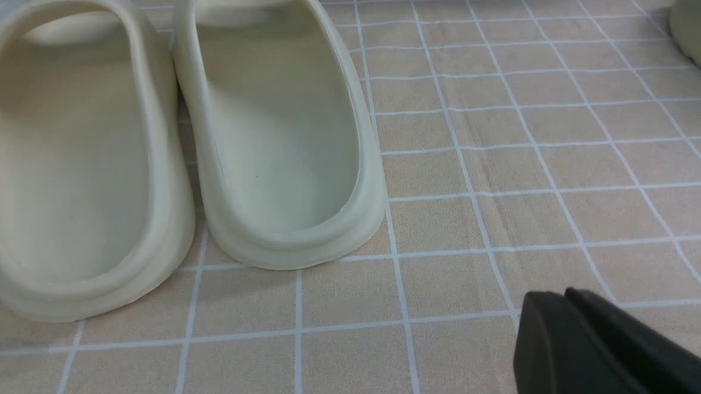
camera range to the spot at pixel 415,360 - 0.229 m
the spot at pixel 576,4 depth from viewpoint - 0.461 m
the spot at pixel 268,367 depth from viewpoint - 0.228 m
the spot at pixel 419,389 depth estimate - 0.221 m
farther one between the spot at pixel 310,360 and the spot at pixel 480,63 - The spot at pixel 480,63
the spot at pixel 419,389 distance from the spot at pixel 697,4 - 0.364 m
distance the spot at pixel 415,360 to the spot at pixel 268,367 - 0.062 m
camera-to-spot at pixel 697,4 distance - 0.399 m
